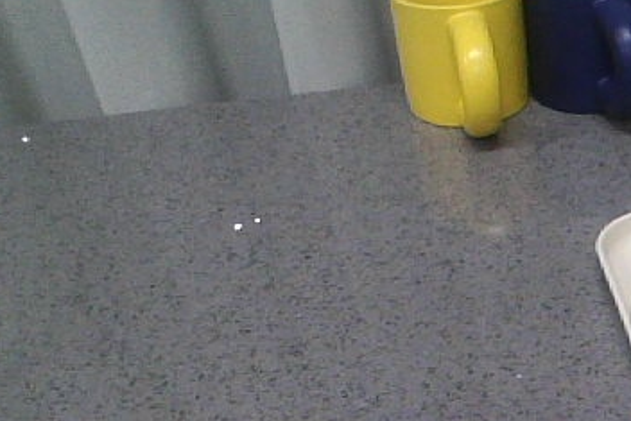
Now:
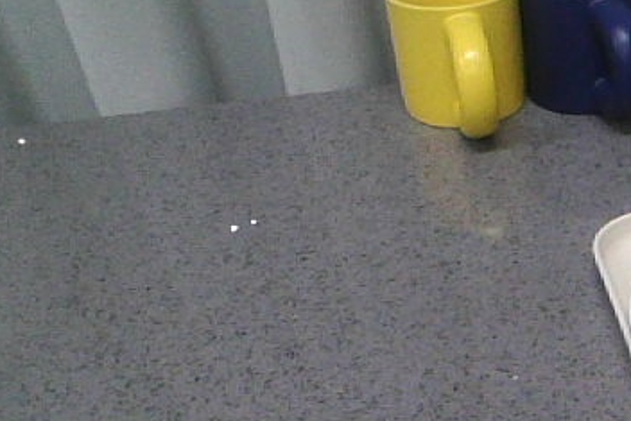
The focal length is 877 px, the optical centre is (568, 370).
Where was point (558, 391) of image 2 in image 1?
[561, 390]
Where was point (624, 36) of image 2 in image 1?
[628, 35]
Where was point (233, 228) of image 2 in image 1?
[237, 226]
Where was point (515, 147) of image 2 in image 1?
[518, 146]
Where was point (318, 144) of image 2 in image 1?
[321, 142]
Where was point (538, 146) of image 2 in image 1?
[541, 144]
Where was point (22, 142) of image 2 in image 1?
[25, 140]
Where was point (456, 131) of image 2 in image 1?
[459, 130]
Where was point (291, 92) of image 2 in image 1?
[294, 90]
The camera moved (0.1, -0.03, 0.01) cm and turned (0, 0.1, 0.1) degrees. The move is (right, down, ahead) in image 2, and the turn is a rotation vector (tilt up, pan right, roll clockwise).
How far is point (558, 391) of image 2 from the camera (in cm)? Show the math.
In image 1: (561, 390)
Lens distortion: small
With the camera's turn undone = (561, 390) rotated by (0, -0.1, -0.1) degrees = (560, 390)
Shift in x = 560 − 558 = 2 px, too small to triangulate
Depth ≈ 39.2 cm
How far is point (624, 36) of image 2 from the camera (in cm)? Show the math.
In image 1: (628, 35)
Lens distortion: small
With the camera's turn undone = (628, 35) rotated by (0, -0.1, -0.1) degrees = (626, 35)
Shift in x = 626 − 624 = 2 px, too small to triangulate
Depth ≈ 53.6 cm
